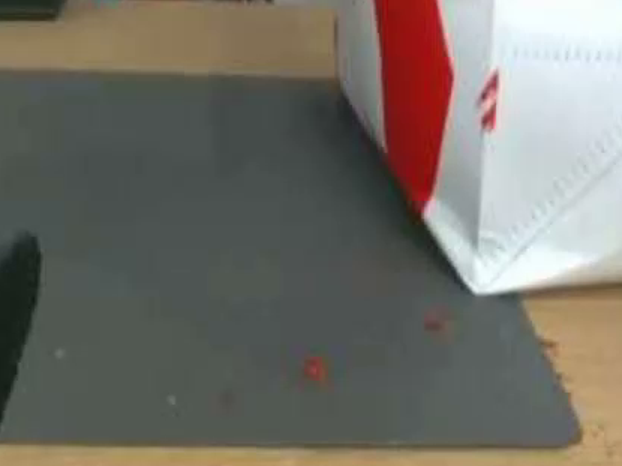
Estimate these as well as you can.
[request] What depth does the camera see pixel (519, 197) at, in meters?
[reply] Pixel (519, 197) sits about 0.328 m away.
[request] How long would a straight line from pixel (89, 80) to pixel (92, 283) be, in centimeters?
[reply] I get 26.8 cm.
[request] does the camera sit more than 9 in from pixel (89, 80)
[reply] Yes
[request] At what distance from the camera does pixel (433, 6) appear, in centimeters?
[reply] Somewhere near 33.4 cm.
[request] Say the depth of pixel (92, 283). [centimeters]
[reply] It's roughly 32.3 cm from the lens.
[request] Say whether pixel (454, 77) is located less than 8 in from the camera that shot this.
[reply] No
